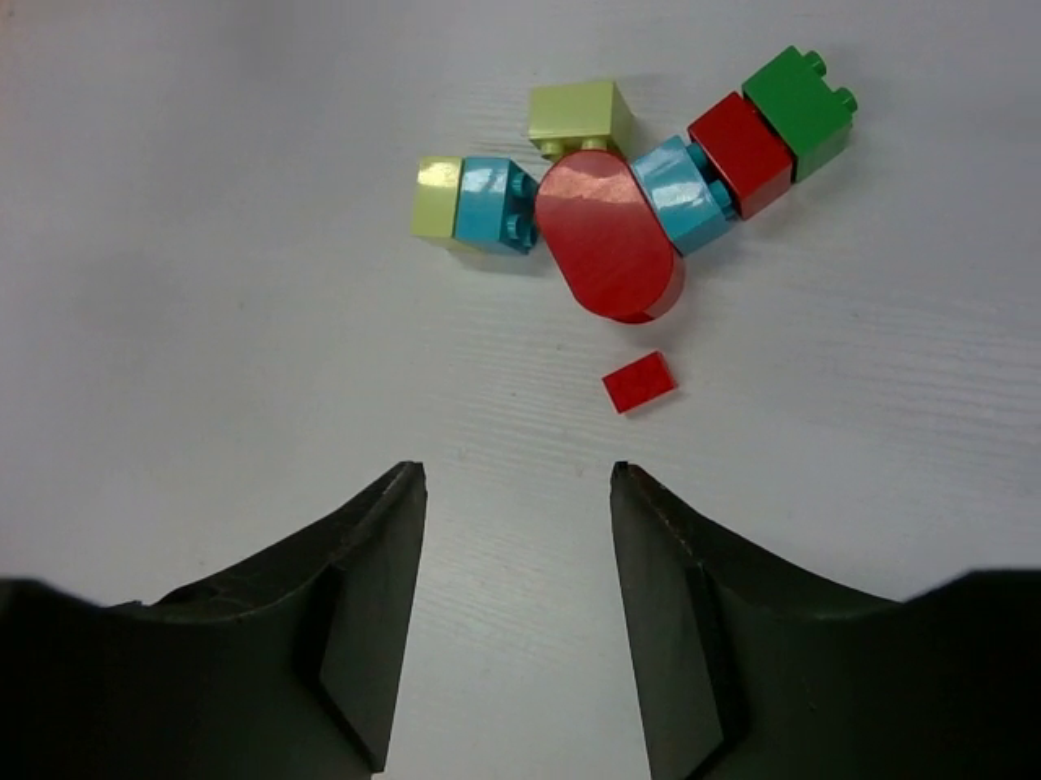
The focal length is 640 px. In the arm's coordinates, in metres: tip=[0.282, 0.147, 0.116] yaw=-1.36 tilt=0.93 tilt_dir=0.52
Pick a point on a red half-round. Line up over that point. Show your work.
Red half-round: at (602, 231)
Spot straight below the gripper: (628, 442)
Error right in the picture ~ -0.001 m
Error up in the picture ~ 0.076 m
Picture right, in the arm's axes = (cos(yaw), sin(yaw)) = (cos(-1.36), sin(-1.36)) = (0.209, -0.978)
Picture up, in the arm's axes = (-sin(yaw), cos(yaw)) = (0.978, 0.209)
Move = error right * picture right + error up * picture up = -0.001 * (0.209, -0.978) + 0.076 * (0.978, 0.209) = (0.074, 0.017) m
Target = tip + move = (0.282, 0.147) + (0.074, 0.017) = (0.356, 0.164) m
Length of the move = sqrt(0.074**2 + 0.017**2) = 0.076 m
Lined up already (within 0.02 m)? 0.076 >= 0.02, so no
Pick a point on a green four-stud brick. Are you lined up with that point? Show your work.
Green four-stud brick: at (810, 117)
Spot straight below the gripper: (628, 442)
Error right in the picture ~ 0.067 m
Error up in the picture ~ 0.106 m
Picture right, in the arm's axes = (cos(yaw), sin(yaw)) = (cos(-1.36), sin(-1.36)) = (0.209, -0.978)
Picture up, in the arm's axes = (-sin(yaw), cos(yaw)) = (0.978, 0.209)
Move = error right * picture right + error up * picture up = 0.067 * (0.209, -0.978) + 0.106 * (0.978, 0.209) = (0.118, -0.043) m
Target = tip + move = (0.282, 0.147) + (0.118, -0.043) = (0.400, 0.104) m
Length of the move = sqrt(0.118**2 + (-0.043)**2) = 0.126 m
Lined up (within 0.02 m)? 0.126 >= 0.02, so no
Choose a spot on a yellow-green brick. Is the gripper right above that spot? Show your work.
Yellow-green brick: at (573, 117)
Spot straight below the gripper: (628, 442)
Error right in the picture ~ -0.011 m
Error up in the picture ~ 0.119 m
Picture right, in the arm's axes = (cos(yaw), sin(yaw)) = (cos(-1.36), sin(-1.36)) = (0.209, -0.978)
Picture up, in the arm's axes = (-sin(yaw), cos(yaw)) = (0.978, 0.209)
Move = error right * picture right + error up * picture up = -0.011 * (0.209, -0.978) + 0.119 * (0.978, 0.209) = (0.114, 0.036) m
Target = tip + move = (0.282, 0.147) + (0.114, 0.036) = (0.396, 0.183) m
Length of the move = sqrt(0.114**2 + 0.036**2) = 0.120 m
Lined up (within 0.02 m)? 0.120 >= 0.02, so no
